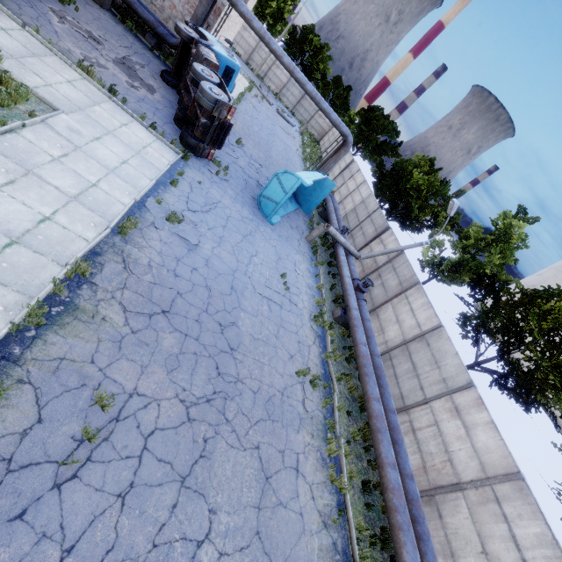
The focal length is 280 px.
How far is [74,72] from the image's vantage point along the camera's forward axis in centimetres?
1034

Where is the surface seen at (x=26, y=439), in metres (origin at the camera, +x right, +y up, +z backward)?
(-3.86, -2.41, -4.27)

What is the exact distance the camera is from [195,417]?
6.32 metres

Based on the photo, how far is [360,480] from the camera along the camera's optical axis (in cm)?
888

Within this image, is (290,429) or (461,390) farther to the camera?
(461,390)

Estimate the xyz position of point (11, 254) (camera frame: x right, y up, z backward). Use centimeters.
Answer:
(-534, 53, -558)

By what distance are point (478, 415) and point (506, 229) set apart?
48.3 ft

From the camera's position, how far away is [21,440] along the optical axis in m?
4.26

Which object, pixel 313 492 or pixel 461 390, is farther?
pixel 461 390

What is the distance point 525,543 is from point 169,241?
13.2 meters

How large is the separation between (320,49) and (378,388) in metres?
50.3

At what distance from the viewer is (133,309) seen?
6.63 m

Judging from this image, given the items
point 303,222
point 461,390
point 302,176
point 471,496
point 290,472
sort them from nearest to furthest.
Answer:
1. point 290,472
2. point 471,496
3. point 461,390
4. point 302,176
5. point 303,222

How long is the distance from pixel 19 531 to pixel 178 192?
967 cm

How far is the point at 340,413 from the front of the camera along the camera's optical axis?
10.1 m

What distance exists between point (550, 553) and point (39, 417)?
12.1 m

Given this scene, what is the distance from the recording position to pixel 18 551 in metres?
3.69

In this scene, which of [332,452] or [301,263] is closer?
[332,452]

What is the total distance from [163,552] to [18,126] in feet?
33.3

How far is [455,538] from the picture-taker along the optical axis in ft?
28.3

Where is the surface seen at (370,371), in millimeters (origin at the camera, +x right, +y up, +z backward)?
(3407, -3441, -10742)

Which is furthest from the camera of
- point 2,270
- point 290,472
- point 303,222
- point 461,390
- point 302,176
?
point 303,222

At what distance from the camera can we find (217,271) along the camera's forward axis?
9.70 meters
